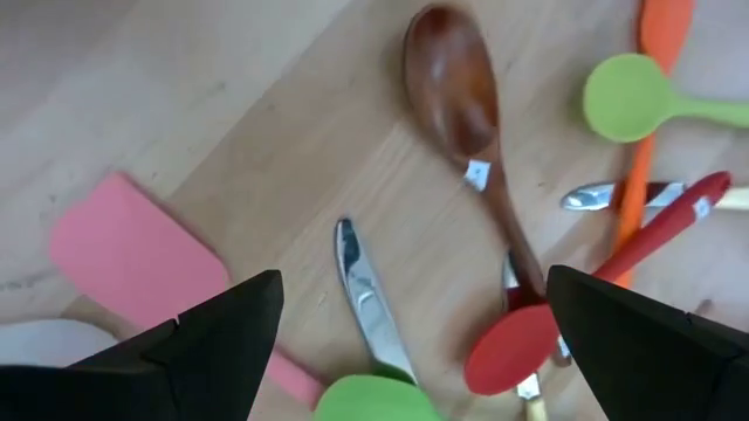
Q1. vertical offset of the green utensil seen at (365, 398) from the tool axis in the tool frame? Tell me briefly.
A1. You'd move 8.5 cm down.

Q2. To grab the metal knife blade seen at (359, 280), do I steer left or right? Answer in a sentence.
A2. To line up with the metal knife blade seen at (359, 280), the gripper must shift left.

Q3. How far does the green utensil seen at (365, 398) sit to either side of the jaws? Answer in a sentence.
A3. Laterally, the green utensil seen at (365, 398) lies away from the gripper tips by 1.6 cm to the left.

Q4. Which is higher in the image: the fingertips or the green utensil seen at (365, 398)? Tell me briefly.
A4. In the image, the fingertips appear higher than the green utensil seen at (365, 398).

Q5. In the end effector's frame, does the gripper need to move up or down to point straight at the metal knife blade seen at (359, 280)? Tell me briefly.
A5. Move down.

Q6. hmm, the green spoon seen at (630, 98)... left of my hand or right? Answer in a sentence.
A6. The lateral correction needed for the green spoon seen at (630, 98) is to the right.

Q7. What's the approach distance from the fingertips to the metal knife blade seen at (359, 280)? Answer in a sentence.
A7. The forward distance from the fingertips along the approach axis to the metal knife blade seen at (359, 280) is 5.7 cm.

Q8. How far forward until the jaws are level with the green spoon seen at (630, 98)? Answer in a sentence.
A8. Along the tool axis, the green spoon seen at (630, 98) sits beyond the tool tip by 11.0 cm.

